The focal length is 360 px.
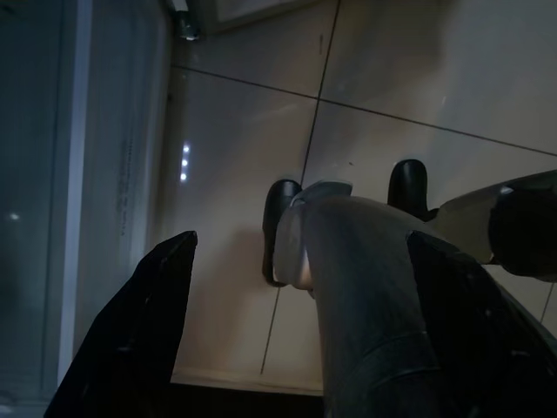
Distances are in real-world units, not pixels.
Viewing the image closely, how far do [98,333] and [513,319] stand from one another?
8.4cm

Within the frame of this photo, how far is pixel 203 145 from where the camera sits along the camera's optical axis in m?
0.588

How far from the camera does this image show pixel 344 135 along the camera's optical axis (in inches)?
24.12

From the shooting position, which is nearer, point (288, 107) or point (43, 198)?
point (43, 198)

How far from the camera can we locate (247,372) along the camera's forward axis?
2.149 feet

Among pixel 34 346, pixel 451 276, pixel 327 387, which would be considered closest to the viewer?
pixel 451 276

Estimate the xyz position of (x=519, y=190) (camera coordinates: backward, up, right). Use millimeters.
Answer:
(-348, 16, 229)

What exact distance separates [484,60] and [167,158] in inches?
22.59

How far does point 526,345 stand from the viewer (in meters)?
0.067

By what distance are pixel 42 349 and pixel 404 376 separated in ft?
1.542

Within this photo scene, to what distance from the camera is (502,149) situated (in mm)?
650

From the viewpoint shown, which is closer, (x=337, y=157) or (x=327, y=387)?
(x=327, y=387)

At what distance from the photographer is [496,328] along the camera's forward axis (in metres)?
0.071

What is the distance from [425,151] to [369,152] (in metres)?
0.103

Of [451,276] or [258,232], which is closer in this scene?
[451,276]

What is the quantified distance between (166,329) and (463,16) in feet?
2.387

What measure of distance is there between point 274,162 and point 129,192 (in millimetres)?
254

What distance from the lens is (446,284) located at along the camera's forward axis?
8.8 cm

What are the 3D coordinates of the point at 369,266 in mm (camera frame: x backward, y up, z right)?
(-151, -25, 36)

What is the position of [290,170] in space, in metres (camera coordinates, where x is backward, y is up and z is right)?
(-0.614, 0.064, 0.010)

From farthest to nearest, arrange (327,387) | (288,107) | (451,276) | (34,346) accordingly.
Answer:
(288,107)
(34,346)
(327,387)
(451,276)

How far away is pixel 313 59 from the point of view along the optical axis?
58.5 centimetres

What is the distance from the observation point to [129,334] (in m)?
0.070
